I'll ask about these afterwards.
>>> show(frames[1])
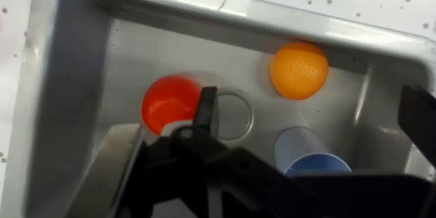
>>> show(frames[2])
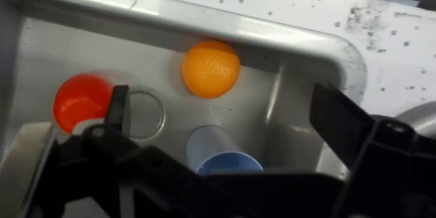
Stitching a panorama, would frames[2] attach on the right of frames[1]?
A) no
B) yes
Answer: B
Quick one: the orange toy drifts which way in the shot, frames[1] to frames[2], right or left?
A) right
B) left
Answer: B
